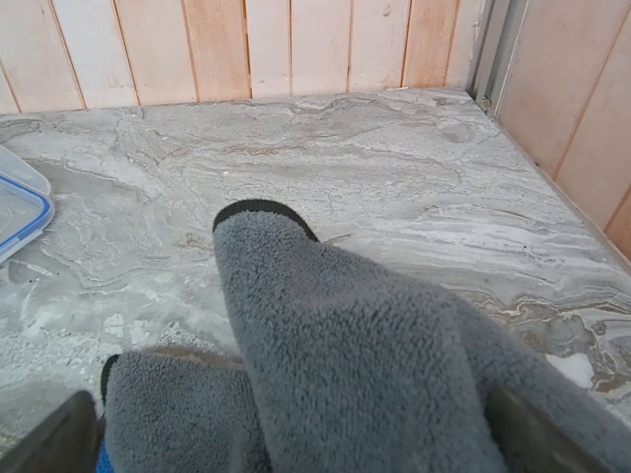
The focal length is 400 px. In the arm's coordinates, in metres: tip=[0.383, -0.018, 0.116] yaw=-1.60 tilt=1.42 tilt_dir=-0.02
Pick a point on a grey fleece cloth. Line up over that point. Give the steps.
Grey fleece cloth: pixel (405, 462)
Spot straight below the gripper: below the picture
Offset right in the picture ≈ 0.022 m
Offset up in the picture ≈ -0.012 m (as if seen from straight overhead; perspective puts the point's pixel above the landing spot)
Picture right, in the arm's axes = (cos(yaw), sin(yaw)) = (cos(-1.60), sin(-1.60)) = (-0.029, -1.000)
Picture up, in the arm's axes = (-sin(yaw), cos(yaw)) = (1.000, -0.029)
Move = offset right × picture right + offset up × picture up = 0.022 × (-0.029, -1.000) + (-0.012) × (1.000, -0.029) = (-0.013, -0.022) m
New position = tip + move = (0.383, -0.018) + (-0.013, -0.022) = (0.370, -0.040) m
Distance to move = √((-0.013)² + (-0.022)²) = 0.026 m
Lined up before moving (within 0.02 m)? 0.026 ≥ 0.02, so no
